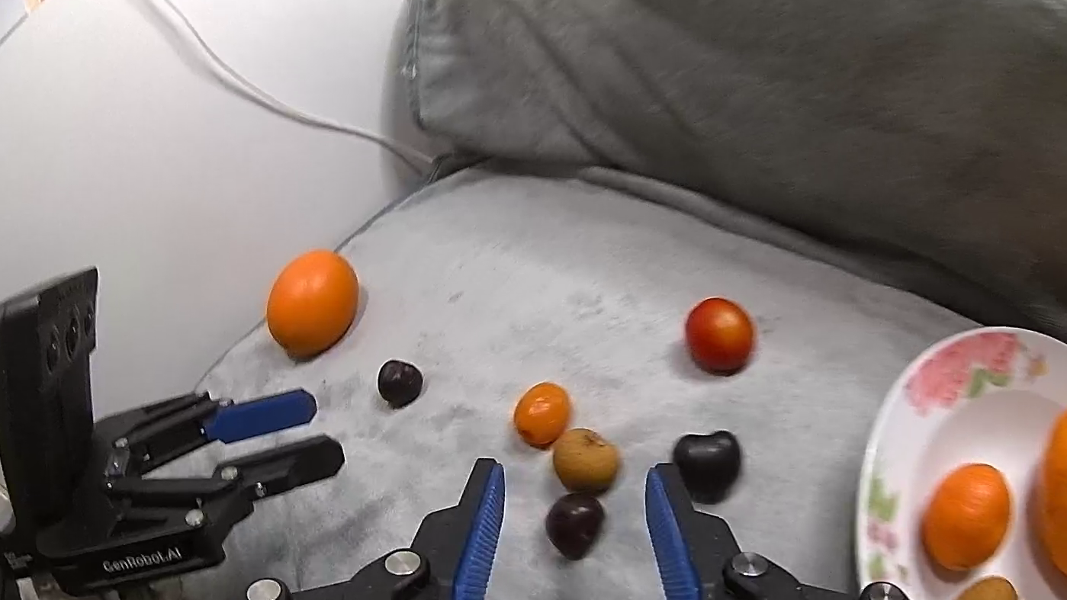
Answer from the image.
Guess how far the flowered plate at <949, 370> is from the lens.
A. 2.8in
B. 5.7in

B. 5.7in

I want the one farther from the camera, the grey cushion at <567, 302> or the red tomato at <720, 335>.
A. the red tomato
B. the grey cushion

B. the grey cushion

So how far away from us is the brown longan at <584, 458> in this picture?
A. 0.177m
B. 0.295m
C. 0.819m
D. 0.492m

A. 0.177m

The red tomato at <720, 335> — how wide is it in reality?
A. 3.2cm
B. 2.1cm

A. 3.2cm

